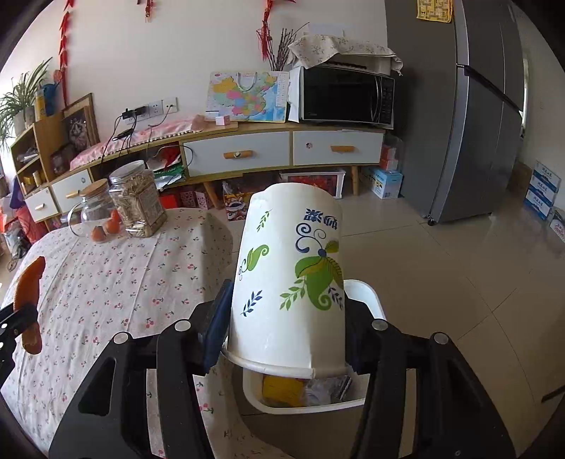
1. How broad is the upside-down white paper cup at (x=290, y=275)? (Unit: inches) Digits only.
1.8
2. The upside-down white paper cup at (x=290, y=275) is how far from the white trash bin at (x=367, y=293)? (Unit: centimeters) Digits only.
32.8
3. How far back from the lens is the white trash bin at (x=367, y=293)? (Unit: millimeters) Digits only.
358
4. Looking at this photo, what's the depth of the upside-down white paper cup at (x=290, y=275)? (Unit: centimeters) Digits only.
8.2
